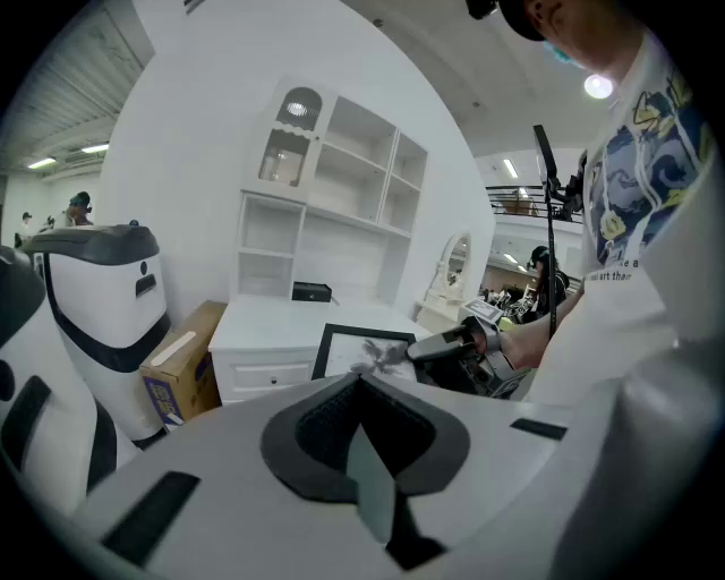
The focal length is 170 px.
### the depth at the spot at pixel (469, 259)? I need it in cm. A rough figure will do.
190 centimeters.

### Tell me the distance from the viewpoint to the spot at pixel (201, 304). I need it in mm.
733 millimeters.

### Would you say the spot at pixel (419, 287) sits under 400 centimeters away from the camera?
Yes.

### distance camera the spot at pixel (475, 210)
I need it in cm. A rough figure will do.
176 centimeters.

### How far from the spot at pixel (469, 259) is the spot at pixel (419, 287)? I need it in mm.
883 millimeters.

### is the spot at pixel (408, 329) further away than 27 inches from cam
Yes.

